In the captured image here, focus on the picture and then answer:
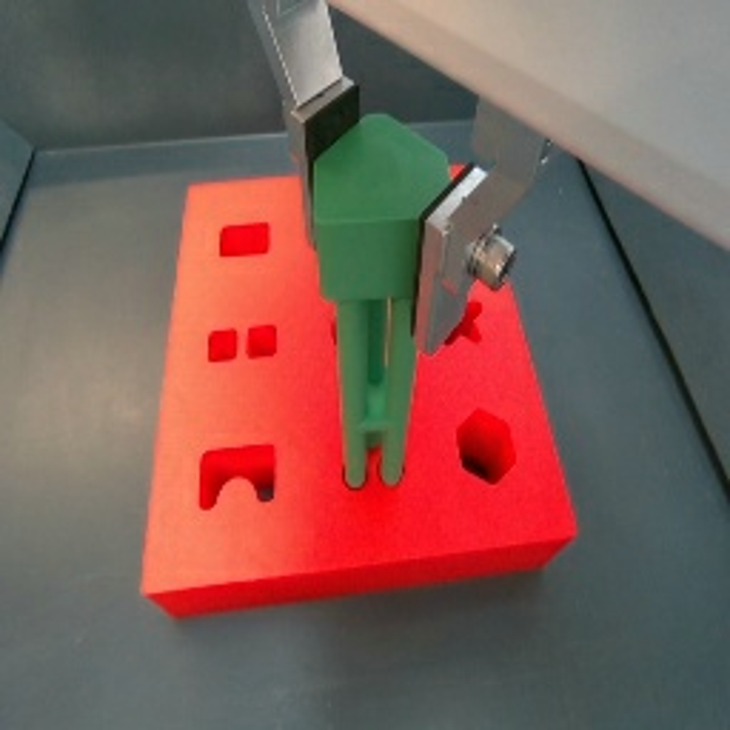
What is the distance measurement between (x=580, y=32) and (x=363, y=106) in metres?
0.41

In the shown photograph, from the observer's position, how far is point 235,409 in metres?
0.26

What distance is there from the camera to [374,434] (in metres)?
0.24

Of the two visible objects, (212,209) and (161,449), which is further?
(212,209)

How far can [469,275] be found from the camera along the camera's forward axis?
0.11 m

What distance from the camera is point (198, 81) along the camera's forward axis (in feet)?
1.34

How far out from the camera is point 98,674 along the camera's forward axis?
24.5 cm

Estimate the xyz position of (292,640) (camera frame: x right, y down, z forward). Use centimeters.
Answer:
(-3.7, 11.9, 25.5)

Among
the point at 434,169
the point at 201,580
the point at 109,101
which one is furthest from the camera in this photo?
the point at 109,101

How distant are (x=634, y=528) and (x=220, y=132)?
43.2 centimetres

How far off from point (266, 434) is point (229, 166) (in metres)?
0.25

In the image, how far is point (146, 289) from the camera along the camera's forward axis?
0.36 meters

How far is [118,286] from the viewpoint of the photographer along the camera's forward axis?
36.0 centimetres

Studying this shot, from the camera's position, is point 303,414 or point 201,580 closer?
point 201,580

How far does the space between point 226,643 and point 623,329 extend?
1.109 feet

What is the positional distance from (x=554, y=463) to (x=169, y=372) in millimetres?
232

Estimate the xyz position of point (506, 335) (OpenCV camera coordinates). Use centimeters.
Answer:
(9.7, -1.5, 28.9)

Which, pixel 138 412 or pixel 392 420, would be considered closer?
pixel 392 420

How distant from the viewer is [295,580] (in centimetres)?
23.2

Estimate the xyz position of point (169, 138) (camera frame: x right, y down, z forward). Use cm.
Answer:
(-18.4, -16.7, 43.5)

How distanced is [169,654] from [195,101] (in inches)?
14.07

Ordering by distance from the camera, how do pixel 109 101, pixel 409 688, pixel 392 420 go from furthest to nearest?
pixel 109 101, pixel 409 688, pixel 392 420

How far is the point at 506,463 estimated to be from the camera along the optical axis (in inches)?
10.53
